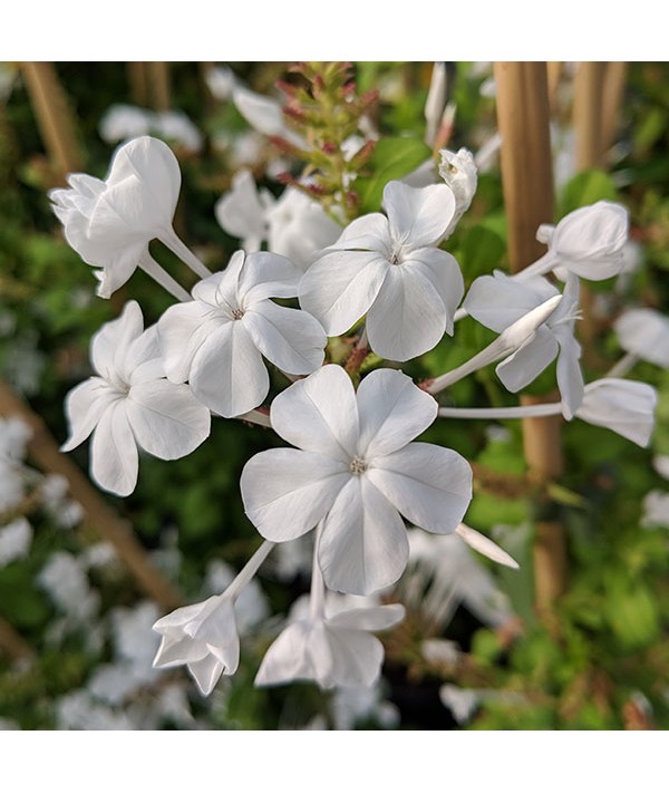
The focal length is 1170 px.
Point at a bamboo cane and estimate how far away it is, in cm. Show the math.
Position in the image: (526, 249)
Edges: (517, 66), (549, 619)
Size in pixels = √((549 − 517)² + (619 − 66)²) = 554 px
Real size ≈ 8.3 cm
Distance from the camera = focal length × real size ÷ size in pixels = 1170 × 8.3 ÷ 554 = 17.5 cm
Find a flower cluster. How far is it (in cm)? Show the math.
Position in the image: (328, 389)
Edges: (69, 412), (658, 331)
Size in pixels = √((658 − 69)² + (412 − 331)²) = 595 px
Real size ≈ 7.2 cm
Distance from the camera = focal length × real size ÷ size in pixels = 1170 × 7.2 ÷ 595 = 14.2 cm
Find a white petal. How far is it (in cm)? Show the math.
Position in the image: (361, 541)
Edges: (360, 593), (364, 475)
Size in pixels = √((364 − 360)² + (593 − 475)²) = 118 px
Real size ≈ 1.4 cm
Distance from the camera = focal length × real size ÷ size in pixels = 1170 × 1.4 ÷ 118 = 13.9 cm
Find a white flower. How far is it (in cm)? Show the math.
Position in the image: (355, 474)
Edges: (292, 385), (406, 561)
Size in pixels = √((406 − 292)² + (561 − 385)²) = 210 px
Real size ≈ 2.5 cm
Distance from the camera = focal length × real size ÷ size in pixels = 1170 × 2.5 ÷ 210 = 13.9 cm
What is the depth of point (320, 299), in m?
0.139
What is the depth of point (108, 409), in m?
0.150
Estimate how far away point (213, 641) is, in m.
0.149
